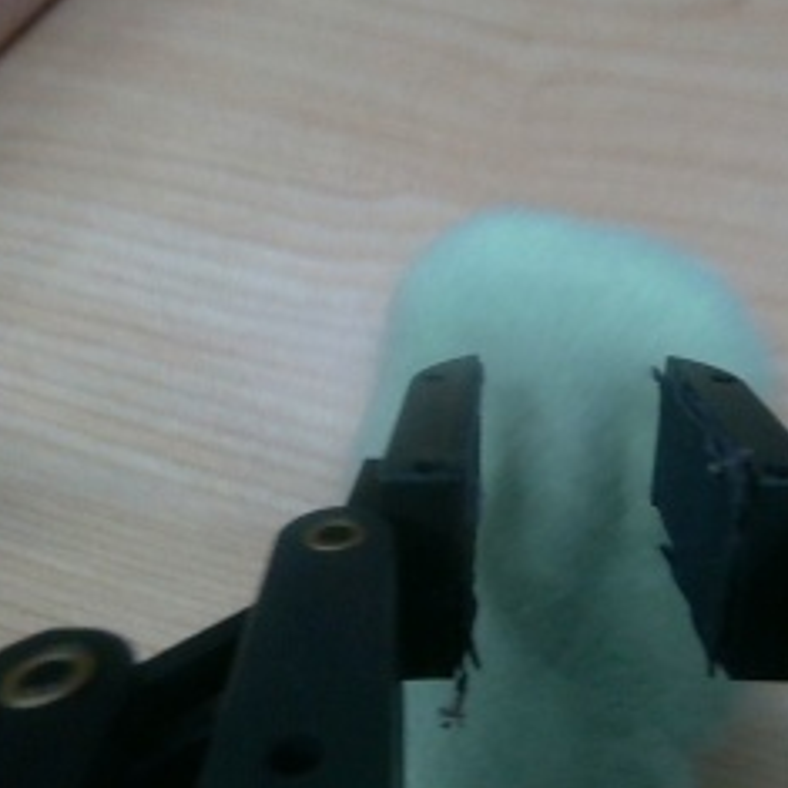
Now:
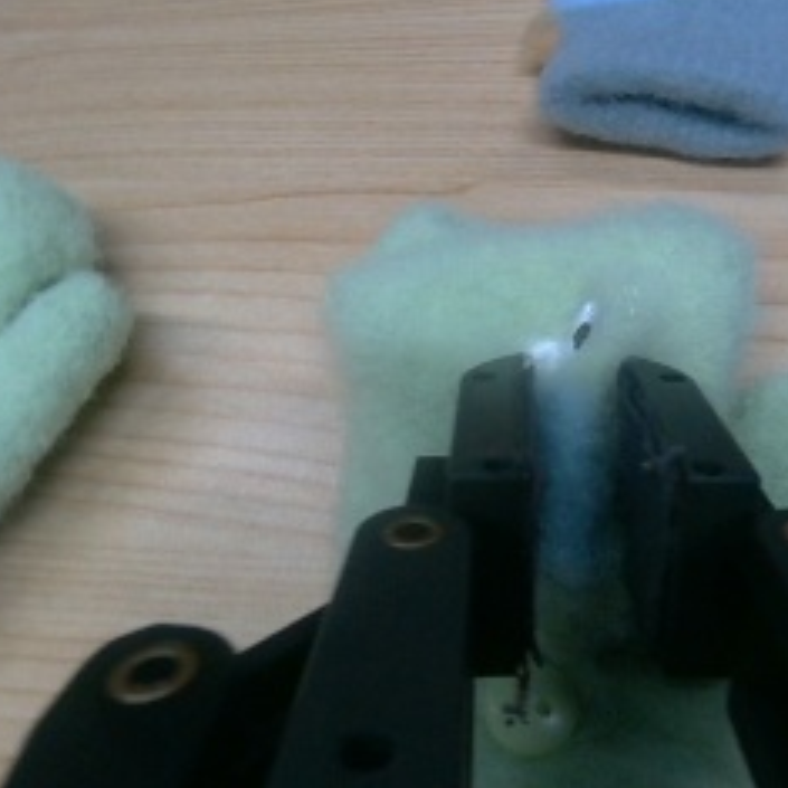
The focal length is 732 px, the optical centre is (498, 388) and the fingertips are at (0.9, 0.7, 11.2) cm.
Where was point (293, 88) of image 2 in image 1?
out of view
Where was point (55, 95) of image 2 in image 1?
[597, 133]
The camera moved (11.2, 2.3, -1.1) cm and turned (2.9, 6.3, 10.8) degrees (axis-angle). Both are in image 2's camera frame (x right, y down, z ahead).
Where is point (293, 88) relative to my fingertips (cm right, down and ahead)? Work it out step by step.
Same point in image 1: out of view, so can't triangulate
Estimated depth ≈ 18.6 cm
Right of the camera = (x − centre x) × depth / focal length = (293 − 498) × 18.6 / 732 = -5.2 cm
Down from the camera = (y − centre y) × depth / focal length = (88 − 388) × 18.6 / 732 = -7.6 cm
From the fingertips = (right, down, depth) − fingertips = (-5.2, -7.6, 18.6) − (0.9, 0.7, 11.2) = (-6.1, -8.3, 7.4) cm
Would closing now pinch that exact spot? no
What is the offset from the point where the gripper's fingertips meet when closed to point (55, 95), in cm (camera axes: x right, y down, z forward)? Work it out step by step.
Same point in image 1: (597, 133)
Lens distortion: small
Corrected for the turn = (597, 133) rotated by (-2.9, -6.3, -10.8) degrees = (471, 169)
Disparity in x = 471 − 55 = 416 px
Pixels from centre = 471 − 498 = -27 px
Depth = (focal length × move right − pixels from centre × move ahead) / disparity = (732 × 11.2 − (-27) × (-1.1)) / 416 = (8198.4 − 29.7) / 416 = 8168.7 / 416 = 19.6 cm
Right of the camera = (x − centre x) × depth / focal length = (55 − 498) × 19.6 / 732 = -11.9 cm
Down from the camera = (y − centre y) × depth / focal length = (95 − 388) × 19.6 / 732 = -7.8 cm
From the fingertips = (right, down, depth) − fingertips = (-11.9, -7.8, 19.6) − (0.9, 0.7, 11.2) = (-12.8, -8.5, 8.4) cm
Would closing now pinch that exact spot? no
